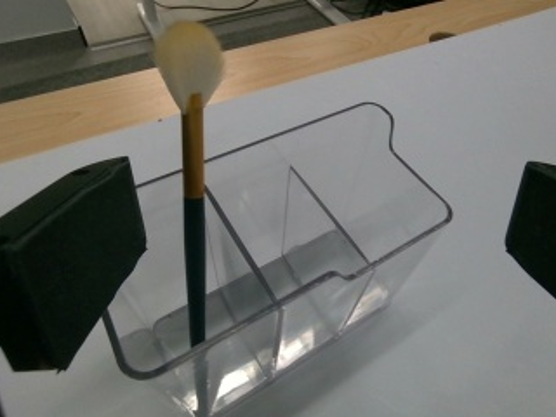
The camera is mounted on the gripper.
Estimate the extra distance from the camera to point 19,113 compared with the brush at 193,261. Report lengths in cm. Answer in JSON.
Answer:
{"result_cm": 19.1}
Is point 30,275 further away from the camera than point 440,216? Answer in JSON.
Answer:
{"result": false}
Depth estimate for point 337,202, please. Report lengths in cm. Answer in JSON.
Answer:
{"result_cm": 20.6}
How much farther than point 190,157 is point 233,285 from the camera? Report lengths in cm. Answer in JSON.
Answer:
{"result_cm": 6.5}
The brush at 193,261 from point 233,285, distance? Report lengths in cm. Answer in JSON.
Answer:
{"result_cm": 5.3}
